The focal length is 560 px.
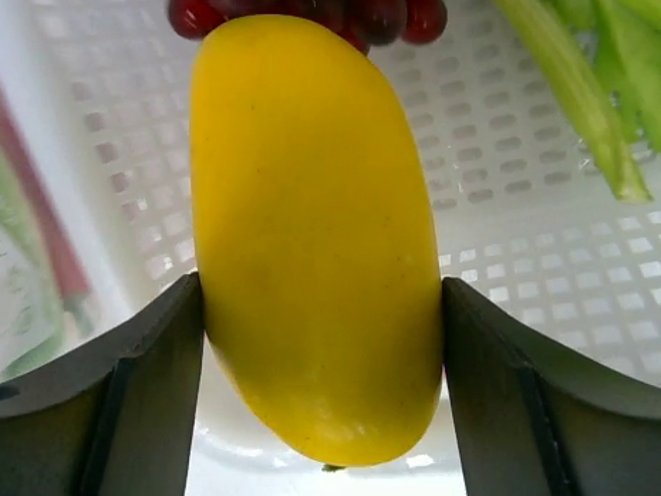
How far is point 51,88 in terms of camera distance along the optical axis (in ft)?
0.542

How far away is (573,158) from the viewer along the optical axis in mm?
224

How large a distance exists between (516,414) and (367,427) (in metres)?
0.049

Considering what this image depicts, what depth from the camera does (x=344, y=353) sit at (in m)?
0.128

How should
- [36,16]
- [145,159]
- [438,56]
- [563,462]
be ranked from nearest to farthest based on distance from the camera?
[563,462]
[36,16]
[145,159]
[438,56]

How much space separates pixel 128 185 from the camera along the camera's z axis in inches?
7.23

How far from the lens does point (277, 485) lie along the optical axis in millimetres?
329

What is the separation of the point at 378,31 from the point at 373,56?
1.83 inches

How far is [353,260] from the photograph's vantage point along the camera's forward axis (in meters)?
0.134

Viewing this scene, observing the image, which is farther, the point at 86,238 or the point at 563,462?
the point at 86,238

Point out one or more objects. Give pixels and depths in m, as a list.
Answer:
- lemon (312,198): 0.136 m
- tray (553,226): 0.226 m

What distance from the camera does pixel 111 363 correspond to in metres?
0.090

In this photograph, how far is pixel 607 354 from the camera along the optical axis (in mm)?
167

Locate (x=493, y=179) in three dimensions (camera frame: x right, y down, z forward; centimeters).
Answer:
(7.0, -2.9, 23.7)

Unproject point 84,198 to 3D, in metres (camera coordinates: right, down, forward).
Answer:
(-0.077, -0.016, 0.172)

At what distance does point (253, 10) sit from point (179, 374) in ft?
0.387

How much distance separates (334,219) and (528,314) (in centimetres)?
9.4

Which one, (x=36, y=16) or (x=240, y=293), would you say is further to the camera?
(x=36, y=16)
